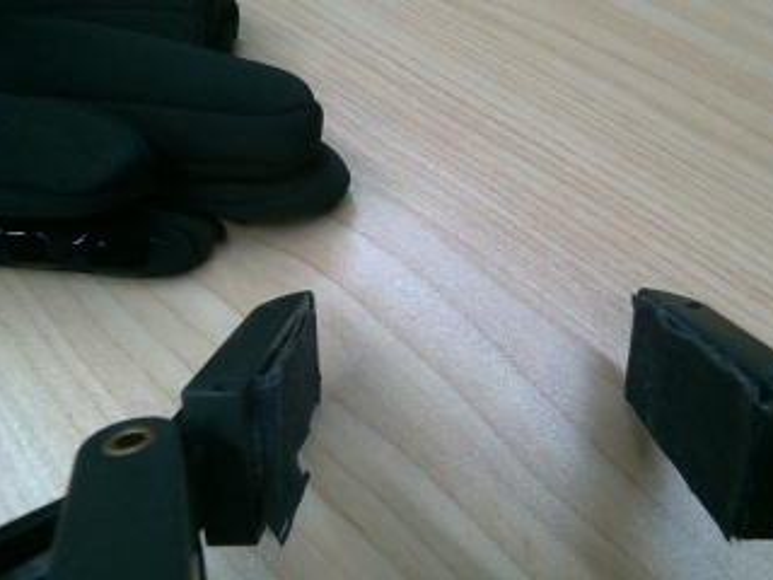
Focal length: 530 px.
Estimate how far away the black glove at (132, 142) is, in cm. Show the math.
Physical size: about 5.3 cm
Endpoints: (132, 32), (132, 274)
Size in the image = 274 - 32 = 242 px
Distance = focal length * physical size / size in the image = 530 * 5.3 / 242 = 11.6 cm
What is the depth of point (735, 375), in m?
0.066
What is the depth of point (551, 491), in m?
0.098
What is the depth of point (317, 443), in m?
0.103
